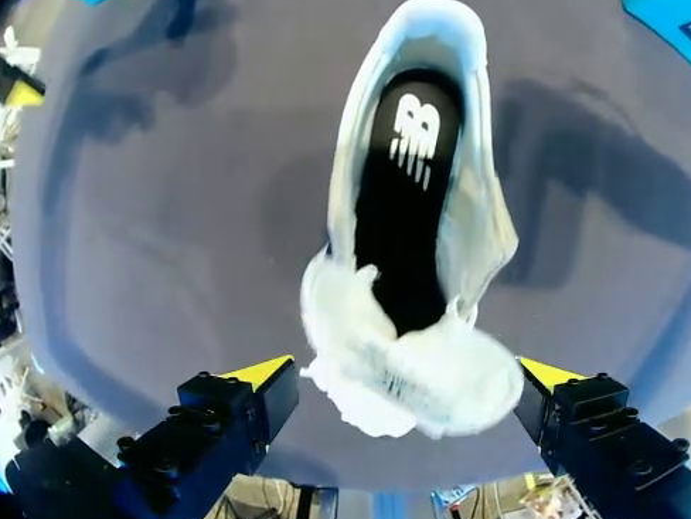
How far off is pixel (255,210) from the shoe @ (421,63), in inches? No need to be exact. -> 6 in
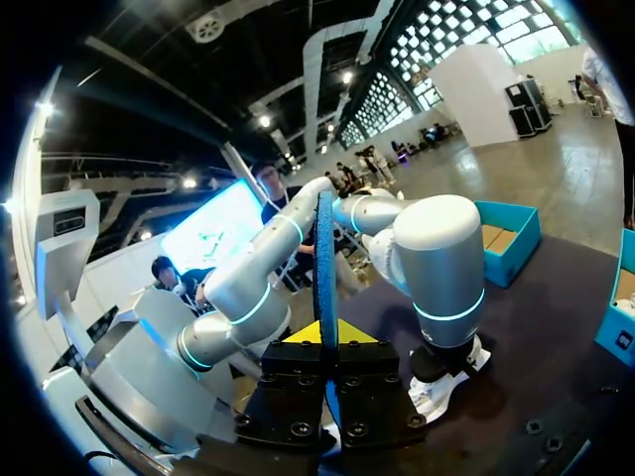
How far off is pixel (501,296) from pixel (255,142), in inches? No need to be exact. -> 286 in
